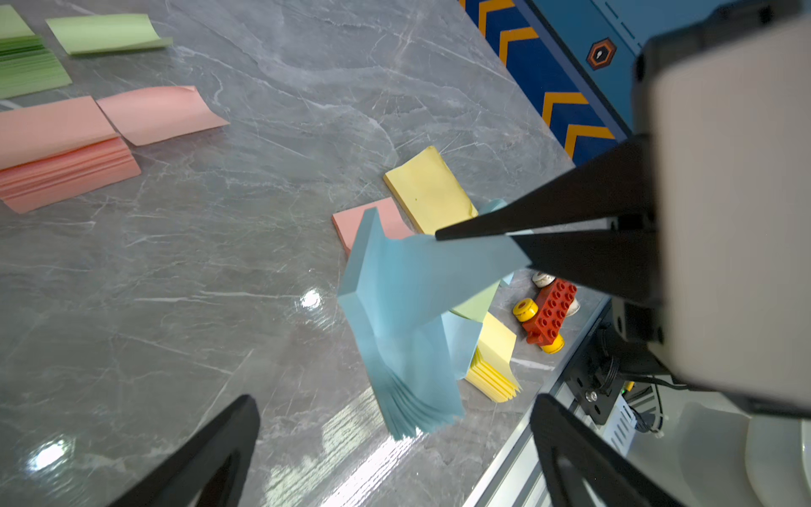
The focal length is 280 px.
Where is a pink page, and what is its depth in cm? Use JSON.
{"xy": [159, 113], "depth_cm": 26.5}
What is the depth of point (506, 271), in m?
0.103
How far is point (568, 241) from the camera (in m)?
0.096
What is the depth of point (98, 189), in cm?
22.6
